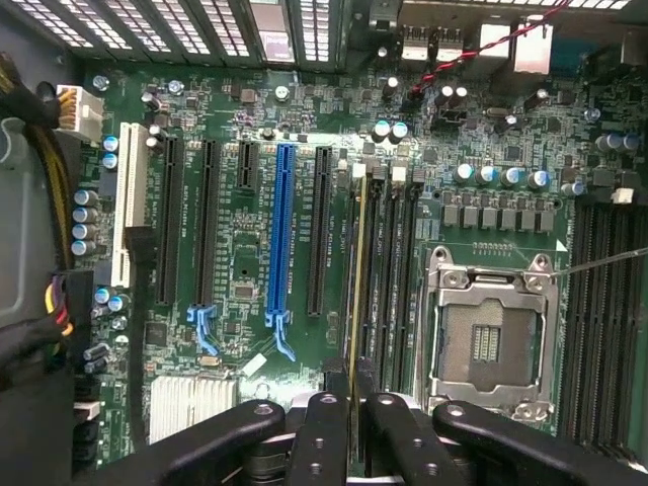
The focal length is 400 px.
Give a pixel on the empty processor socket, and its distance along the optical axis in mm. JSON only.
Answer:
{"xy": [490, 338], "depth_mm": 219}

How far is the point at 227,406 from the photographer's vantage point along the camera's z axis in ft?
0.71

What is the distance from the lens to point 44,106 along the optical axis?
0.558 ft

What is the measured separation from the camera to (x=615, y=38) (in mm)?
200

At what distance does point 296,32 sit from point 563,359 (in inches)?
8.72

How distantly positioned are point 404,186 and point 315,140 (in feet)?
0.18

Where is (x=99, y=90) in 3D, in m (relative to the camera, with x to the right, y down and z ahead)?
(-0.125, -0.088, 0.220)

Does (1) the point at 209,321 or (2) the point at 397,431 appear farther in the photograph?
(1) the point at 209,321

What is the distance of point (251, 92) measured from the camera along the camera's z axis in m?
0.22

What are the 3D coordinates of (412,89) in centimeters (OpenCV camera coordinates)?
(4.6, -8.1, 20.3)

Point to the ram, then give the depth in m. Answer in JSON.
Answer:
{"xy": [357, 295], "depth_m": 0.213}

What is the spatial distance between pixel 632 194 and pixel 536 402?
0.12m

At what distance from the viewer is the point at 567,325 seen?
0.22 m

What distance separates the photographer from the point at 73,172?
0.709 feet

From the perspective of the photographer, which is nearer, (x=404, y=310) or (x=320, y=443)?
(x=320, y=443)

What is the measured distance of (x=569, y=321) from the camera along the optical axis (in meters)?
0.22

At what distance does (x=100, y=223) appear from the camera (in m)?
0.22

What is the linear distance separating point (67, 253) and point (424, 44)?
0.725 ft

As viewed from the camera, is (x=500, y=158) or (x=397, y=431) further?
(x=500, y=158)
